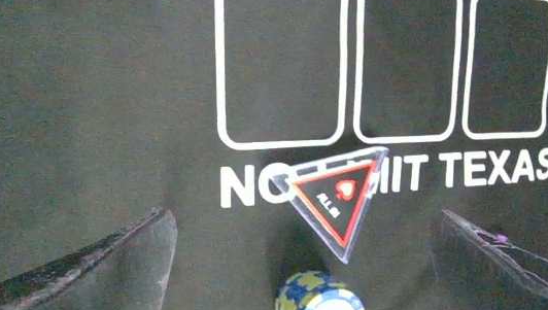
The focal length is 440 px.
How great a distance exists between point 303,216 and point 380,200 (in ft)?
0.17

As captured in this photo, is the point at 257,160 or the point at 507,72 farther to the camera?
the point at 507,72

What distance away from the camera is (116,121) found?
8.52 inches

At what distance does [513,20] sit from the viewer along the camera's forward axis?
0.28 metres

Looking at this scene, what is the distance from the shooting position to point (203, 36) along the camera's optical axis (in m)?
0.22

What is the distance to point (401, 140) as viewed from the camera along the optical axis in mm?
265

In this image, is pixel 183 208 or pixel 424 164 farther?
pixel 424 164

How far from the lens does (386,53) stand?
25.4 cm

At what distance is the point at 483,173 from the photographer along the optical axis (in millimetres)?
289

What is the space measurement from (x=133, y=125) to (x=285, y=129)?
0.255 ft

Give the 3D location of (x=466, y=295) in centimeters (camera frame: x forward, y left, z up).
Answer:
(11.0, -5.0, -3.6)

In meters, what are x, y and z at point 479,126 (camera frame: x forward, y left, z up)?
(0.282, -0.135, 0.019)

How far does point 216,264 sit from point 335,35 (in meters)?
0.14

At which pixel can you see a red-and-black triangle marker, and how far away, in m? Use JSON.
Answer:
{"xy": [337, 198], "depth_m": 0.248}

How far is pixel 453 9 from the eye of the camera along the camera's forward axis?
0.862ft

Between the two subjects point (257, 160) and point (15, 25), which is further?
point (257, 160)

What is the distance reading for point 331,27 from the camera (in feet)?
0.79

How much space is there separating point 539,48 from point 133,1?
10.05 inches
